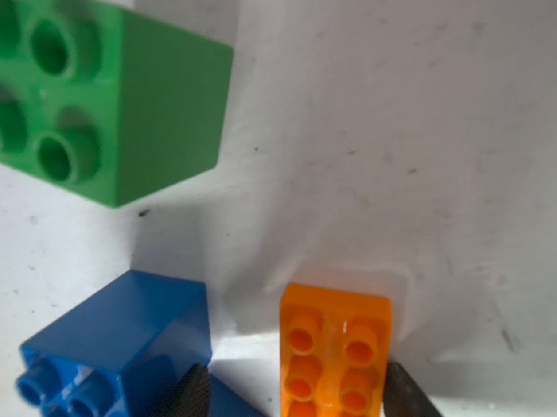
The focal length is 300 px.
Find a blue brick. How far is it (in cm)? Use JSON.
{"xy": [124, 360], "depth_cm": 7.2}
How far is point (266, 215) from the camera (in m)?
0.090
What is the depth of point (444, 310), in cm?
8.6
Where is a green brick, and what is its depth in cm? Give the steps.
Location: (87, 83)
Endpoints: (44, 180), (106, 2)
Size in the image = √((106 - 44)² + (180 - 2)²) = 188 px
True size ≈ 3.0 cm
Depth = focal length · true size / size in the image = 300 · 3.0 / 188 = 4.8 cm
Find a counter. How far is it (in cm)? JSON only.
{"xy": [511, 129], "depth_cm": 6.9}
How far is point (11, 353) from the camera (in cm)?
14.6
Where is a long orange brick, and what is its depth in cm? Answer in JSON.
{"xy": [333, 383], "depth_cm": 8.5}
